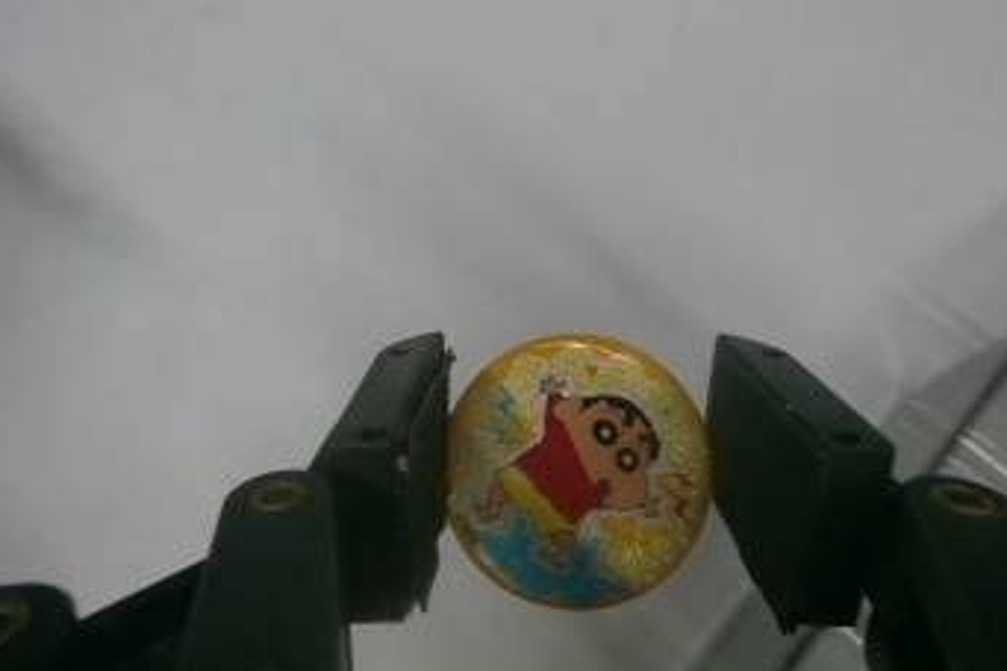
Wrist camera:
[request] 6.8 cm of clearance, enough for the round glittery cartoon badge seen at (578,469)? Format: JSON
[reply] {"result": true}
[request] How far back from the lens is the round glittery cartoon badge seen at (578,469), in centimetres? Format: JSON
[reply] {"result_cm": 8}
